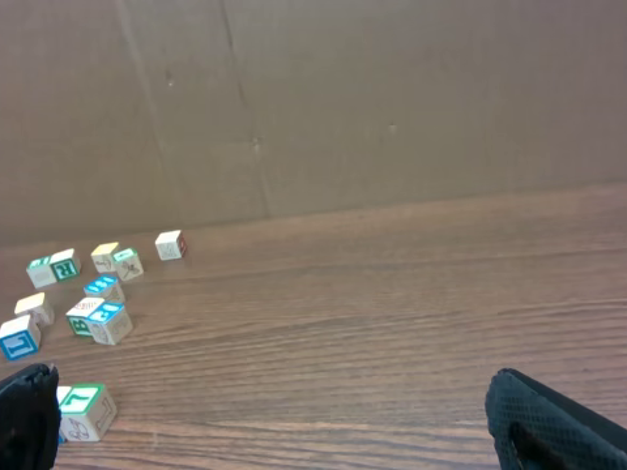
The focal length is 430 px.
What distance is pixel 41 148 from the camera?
2.127 ft

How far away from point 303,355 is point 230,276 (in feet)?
0.58

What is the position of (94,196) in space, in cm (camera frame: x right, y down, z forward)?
(-36.3, -6.4, 67.7)

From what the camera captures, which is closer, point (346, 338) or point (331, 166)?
point (346, 338)

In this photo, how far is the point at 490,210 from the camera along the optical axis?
0.55m

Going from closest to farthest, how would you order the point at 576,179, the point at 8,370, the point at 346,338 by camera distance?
the point at 346,338 < the point at 8,370 < the point at 576,179

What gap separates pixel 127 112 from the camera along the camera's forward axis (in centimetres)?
60.3

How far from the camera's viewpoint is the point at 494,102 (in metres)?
0.55

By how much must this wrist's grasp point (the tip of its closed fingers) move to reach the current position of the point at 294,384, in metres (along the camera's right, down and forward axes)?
(-0.009, 0.085, 0.245)

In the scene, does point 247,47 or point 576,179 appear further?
point 576,179

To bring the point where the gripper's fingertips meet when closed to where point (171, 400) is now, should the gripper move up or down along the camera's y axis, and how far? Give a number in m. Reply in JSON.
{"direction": "down", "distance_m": 0.102}

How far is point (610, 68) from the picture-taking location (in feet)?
1.71

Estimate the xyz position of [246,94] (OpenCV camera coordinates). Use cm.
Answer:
(-9.2, -19.2, 57.2)

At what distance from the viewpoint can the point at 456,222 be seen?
54.3cm

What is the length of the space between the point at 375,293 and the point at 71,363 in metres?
0.31

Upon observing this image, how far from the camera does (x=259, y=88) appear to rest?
0.57 metres

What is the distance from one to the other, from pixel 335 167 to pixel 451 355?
33.7cm

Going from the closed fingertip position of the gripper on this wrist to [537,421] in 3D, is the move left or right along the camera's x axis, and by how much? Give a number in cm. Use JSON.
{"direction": "right", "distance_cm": 4.9}

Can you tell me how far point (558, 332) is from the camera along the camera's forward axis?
1.143ft

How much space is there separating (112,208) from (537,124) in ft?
2.10

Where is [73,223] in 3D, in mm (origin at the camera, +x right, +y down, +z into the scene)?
(-418, -19, 709)

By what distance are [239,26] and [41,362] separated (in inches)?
17.86

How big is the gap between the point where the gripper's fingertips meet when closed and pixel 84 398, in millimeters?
293

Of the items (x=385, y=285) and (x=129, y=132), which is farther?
(x=129, y=132)

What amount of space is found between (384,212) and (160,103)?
13.97 inches

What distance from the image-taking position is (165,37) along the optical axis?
1.798 ft

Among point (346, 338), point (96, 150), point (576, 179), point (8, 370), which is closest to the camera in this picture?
point (346, 338)
